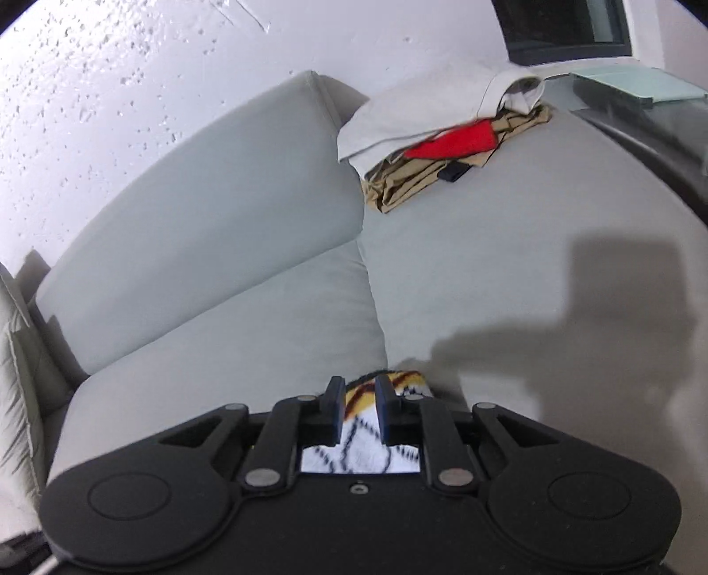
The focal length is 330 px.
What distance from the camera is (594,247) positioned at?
206 mm

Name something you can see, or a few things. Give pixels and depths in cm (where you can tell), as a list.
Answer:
- glass table (641, 92)
- sofa seat (248, 354): 39.7 cm
- grey back cushion (213, 221): 46.4 cm

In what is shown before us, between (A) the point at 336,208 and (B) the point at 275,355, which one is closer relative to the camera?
(B) the point at 275,355

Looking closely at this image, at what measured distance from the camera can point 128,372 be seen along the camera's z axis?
1.642ft

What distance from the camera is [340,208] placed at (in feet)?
1.498

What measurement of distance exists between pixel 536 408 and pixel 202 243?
0.498m

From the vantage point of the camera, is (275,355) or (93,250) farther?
(93,250)

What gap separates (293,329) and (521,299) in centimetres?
26.5

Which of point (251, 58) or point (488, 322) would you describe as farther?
point (251, 58)

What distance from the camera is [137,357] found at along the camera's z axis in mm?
519

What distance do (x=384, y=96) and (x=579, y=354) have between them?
0.391m

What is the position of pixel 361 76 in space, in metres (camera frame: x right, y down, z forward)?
(-0.005, -0.392, 0.471)

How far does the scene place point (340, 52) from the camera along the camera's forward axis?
43.9 cm

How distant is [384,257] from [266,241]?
0.208 meters

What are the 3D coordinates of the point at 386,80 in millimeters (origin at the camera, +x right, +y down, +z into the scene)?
(39, -390, 481)

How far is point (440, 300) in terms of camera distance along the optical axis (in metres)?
0.279

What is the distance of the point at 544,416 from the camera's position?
0.177 meters

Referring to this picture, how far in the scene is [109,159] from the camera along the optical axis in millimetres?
474
